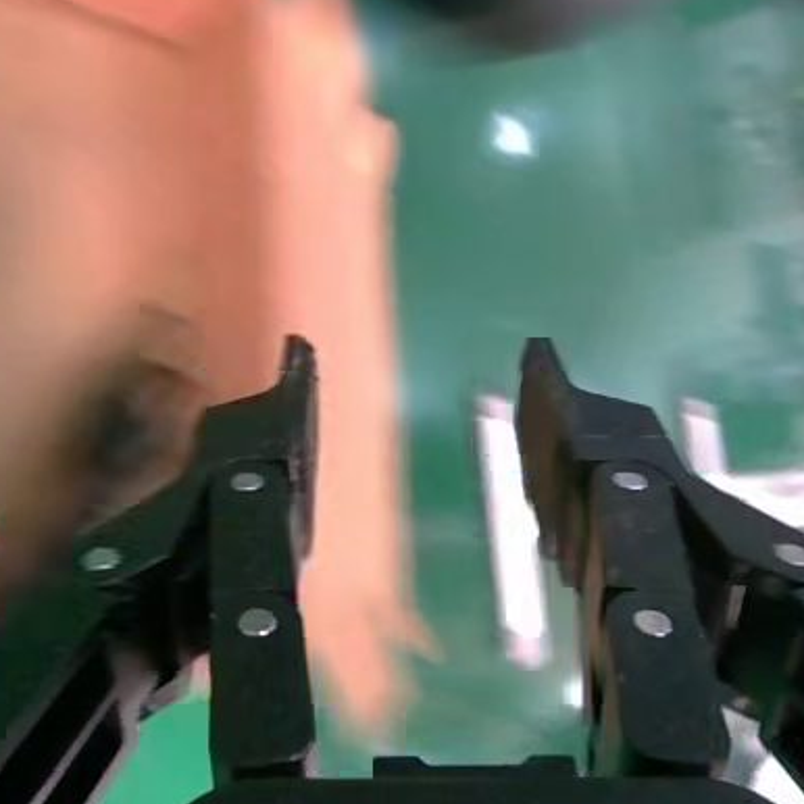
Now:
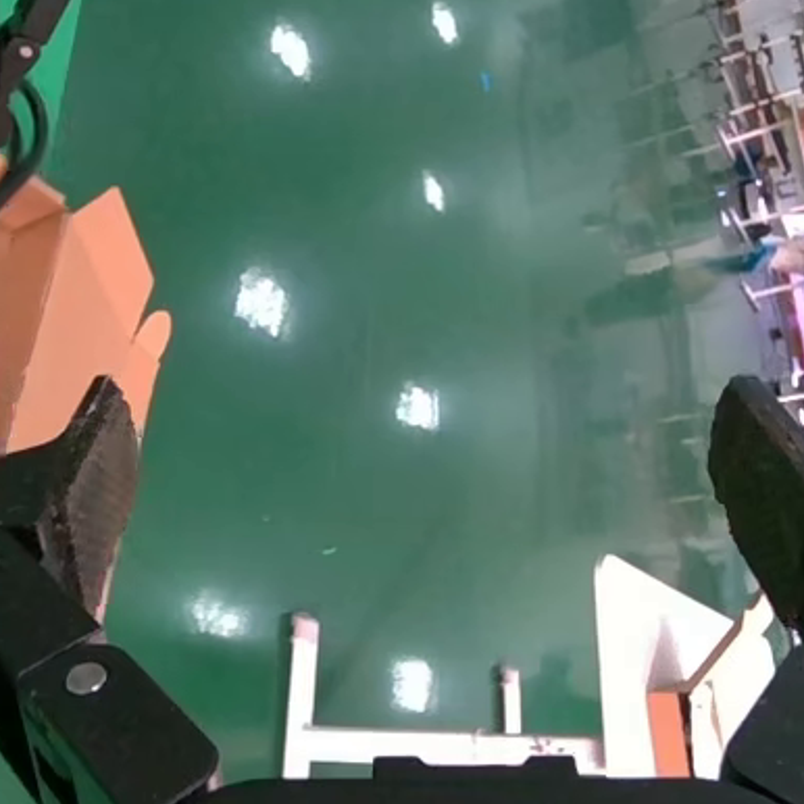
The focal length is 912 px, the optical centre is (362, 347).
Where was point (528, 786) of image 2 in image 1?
on the gripper
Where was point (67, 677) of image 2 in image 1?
on the gripper
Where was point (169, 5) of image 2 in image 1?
out of view
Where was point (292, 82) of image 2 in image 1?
out of view
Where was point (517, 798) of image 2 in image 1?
on the gripper
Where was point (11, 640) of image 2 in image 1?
on the gripper
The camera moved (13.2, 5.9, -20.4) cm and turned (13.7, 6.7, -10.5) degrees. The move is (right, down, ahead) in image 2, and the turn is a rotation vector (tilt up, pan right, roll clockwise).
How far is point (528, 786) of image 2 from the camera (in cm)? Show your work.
Match in image 1: it moves with the camera, so can't triangulate
Depth by eye ≈ 6.9 cm
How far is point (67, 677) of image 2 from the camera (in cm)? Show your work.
Match in image 1: it moves with the camera, so can't triangulate
Depth by eye ≈ 8.1 cm
